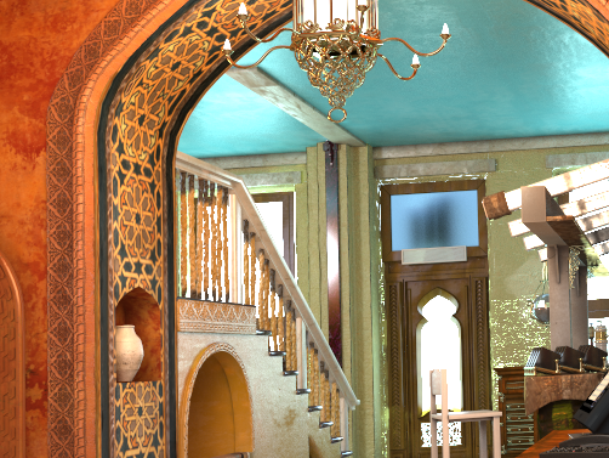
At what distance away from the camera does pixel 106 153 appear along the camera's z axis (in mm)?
7529

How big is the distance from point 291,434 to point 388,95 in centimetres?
403

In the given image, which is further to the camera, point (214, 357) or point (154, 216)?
point (214, 357)

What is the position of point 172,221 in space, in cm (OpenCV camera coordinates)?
(-93, -4, 835)

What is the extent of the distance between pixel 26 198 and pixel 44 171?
0.21 meters

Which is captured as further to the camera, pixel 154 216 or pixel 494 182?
pixel 494 182

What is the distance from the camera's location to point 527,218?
7.22 meters

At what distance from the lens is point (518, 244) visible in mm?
14105

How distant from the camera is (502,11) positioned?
9.16 meters

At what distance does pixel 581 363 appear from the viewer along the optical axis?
25.0ft

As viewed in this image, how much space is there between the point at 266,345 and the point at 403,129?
15.7ft

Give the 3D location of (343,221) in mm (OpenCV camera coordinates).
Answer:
(535, -99, 14388)

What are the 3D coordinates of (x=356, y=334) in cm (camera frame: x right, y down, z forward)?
(71, 143, 1436)

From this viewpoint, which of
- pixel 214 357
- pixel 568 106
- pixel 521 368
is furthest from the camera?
pixel 521 368

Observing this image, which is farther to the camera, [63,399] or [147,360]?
[147,360]

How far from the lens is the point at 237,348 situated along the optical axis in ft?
30.6

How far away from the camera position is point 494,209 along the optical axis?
767 centimetres

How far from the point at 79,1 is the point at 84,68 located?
45cm

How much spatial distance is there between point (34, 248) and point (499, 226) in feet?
26.4

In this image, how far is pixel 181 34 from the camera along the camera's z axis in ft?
25.1

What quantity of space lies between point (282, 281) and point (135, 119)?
124 inches

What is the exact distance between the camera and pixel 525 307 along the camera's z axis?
1397cm

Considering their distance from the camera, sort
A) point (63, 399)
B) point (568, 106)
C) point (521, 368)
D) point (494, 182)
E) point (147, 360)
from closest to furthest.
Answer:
point (63, 399), point (147, 360), point (568, 106), point (521, 368), point (494, 182)
